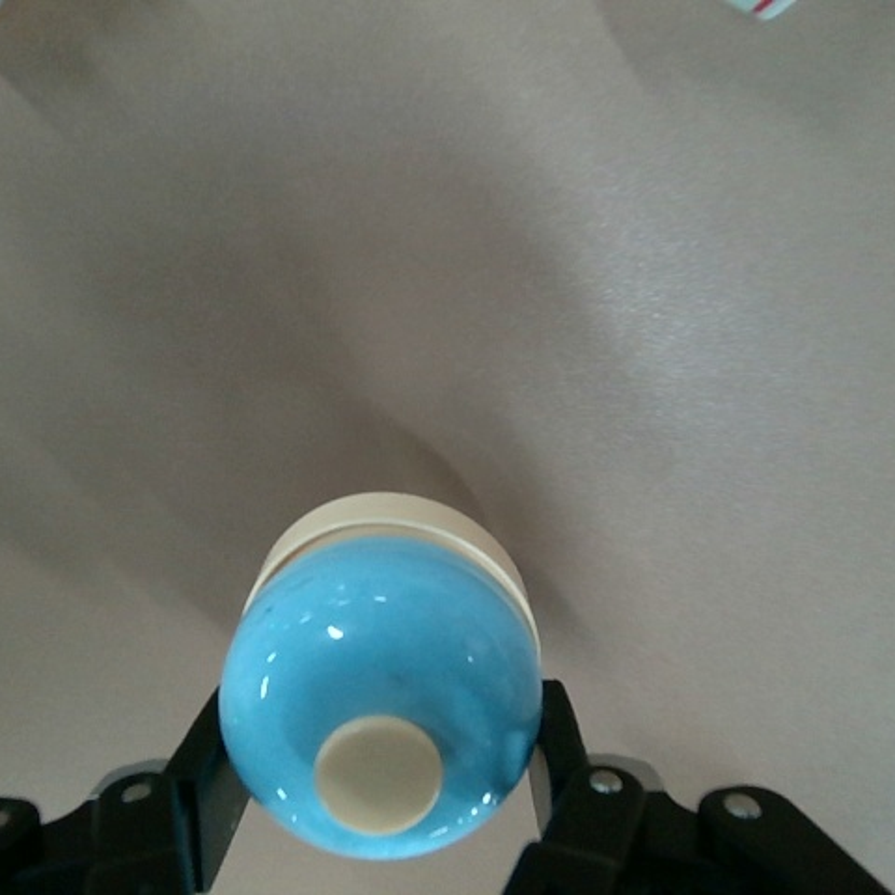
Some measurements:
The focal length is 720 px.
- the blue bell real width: 0.054 meters.
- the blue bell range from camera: 0.111 meters.
